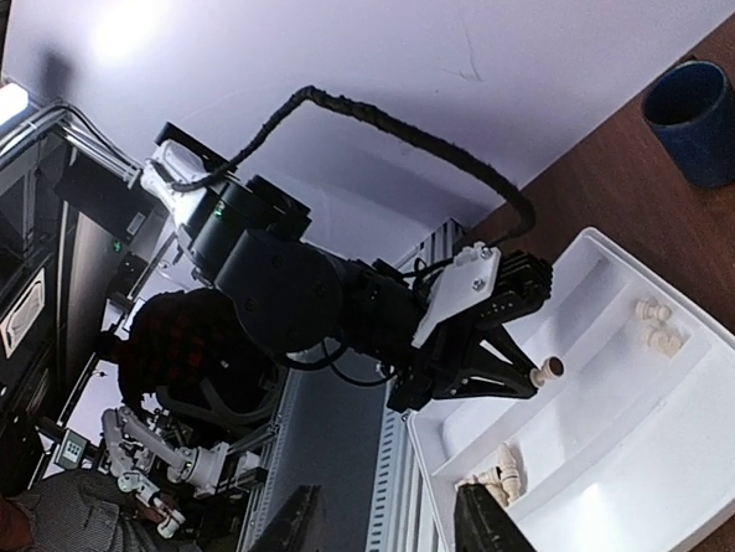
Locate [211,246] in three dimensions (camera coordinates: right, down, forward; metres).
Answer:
(-0.110, -0.021, 0.283)

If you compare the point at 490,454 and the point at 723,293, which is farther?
the point at 490,454

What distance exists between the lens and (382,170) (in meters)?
0.659

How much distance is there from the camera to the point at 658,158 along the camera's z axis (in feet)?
1.185

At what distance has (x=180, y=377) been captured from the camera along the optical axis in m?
1.291

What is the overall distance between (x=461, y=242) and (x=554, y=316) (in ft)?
0.877

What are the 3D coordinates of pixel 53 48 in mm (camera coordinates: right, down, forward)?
(-569, -408, 536)

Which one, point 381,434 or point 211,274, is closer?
point 211,274

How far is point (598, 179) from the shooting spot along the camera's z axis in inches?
17.06

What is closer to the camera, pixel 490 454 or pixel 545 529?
pixel 545 529

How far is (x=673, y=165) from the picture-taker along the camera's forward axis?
33.8 centimetres

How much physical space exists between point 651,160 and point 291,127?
1.655 ft

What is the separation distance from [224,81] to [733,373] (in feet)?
2.299

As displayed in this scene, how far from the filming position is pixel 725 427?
0.627 feet

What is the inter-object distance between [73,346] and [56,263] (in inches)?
39.26

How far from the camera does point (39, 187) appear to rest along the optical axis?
307.5cm

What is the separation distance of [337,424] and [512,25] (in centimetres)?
64.1

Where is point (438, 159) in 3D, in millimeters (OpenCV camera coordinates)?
(108, -180, 628)

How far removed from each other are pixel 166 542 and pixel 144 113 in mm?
977

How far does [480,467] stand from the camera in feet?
1.173

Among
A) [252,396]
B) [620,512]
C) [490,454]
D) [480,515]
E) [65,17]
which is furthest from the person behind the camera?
[252,396]

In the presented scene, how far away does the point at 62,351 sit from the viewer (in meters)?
3.823

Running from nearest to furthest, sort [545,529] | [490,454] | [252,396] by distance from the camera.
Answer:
[545,529], [490,454], [252,396]
